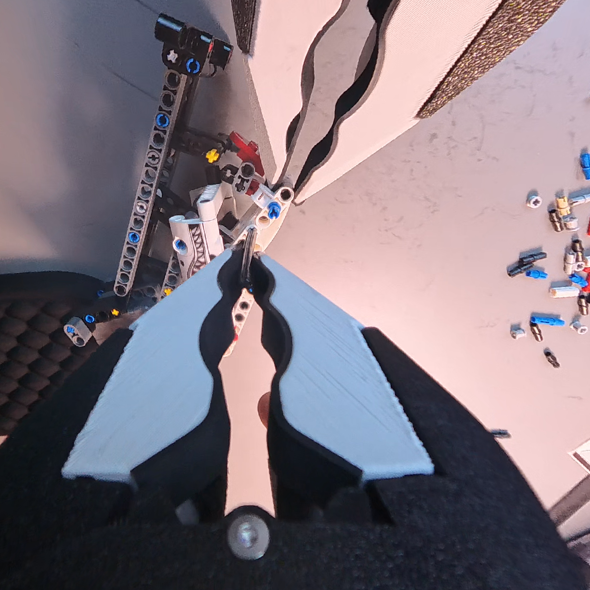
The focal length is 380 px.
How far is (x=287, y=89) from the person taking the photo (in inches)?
5.11

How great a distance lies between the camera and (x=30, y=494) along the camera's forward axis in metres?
0.056

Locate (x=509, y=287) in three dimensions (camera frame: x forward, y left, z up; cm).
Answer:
(29.9, -15.2, 0.6)

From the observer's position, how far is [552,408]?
0.362m

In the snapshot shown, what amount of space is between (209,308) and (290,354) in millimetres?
26

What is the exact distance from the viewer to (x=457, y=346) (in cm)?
31.7

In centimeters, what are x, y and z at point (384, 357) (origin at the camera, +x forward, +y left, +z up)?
(9.0, -1.9, -1.4)

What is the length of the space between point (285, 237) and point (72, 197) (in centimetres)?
13.6

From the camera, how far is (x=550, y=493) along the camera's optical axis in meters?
0.418

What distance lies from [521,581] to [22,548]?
6.9 centimetres

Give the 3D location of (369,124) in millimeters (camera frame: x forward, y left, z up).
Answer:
(137, -24, 60)

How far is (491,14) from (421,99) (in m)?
0.026

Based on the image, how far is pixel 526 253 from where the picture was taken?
0.288 m

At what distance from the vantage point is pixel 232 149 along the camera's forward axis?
172 mm

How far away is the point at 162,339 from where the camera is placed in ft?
0.291

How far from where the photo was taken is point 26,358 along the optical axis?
0.796ft
